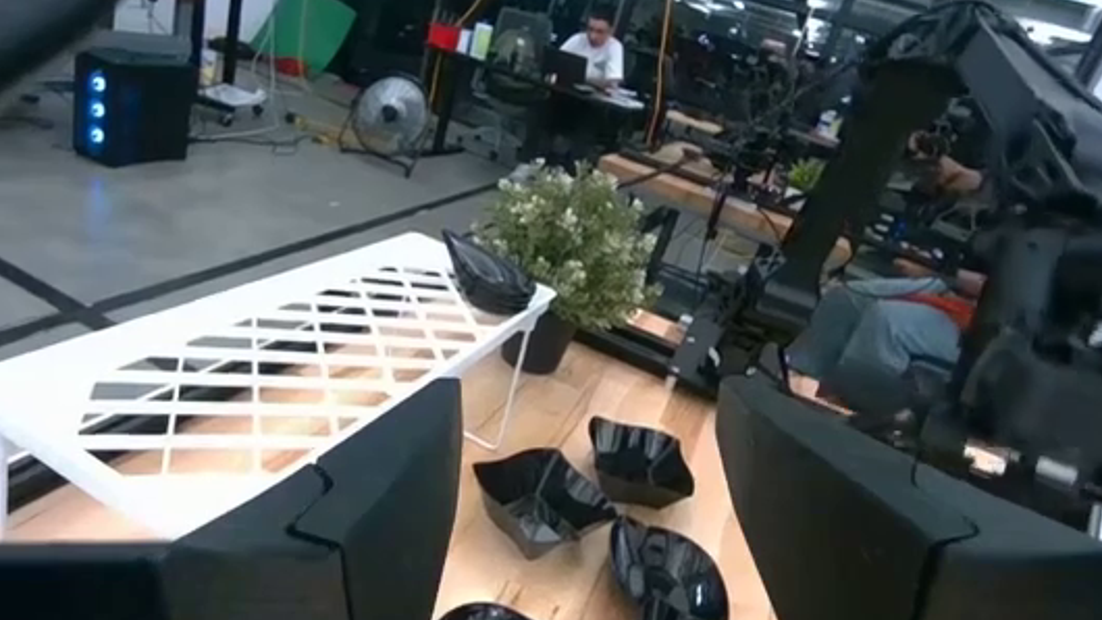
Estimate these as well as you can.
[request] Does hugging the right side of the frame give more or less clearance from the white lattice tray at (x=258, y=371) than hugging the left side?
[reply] More.
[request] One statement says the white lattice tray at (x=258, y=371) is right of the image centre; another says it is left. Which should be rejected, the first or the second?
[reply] The first.
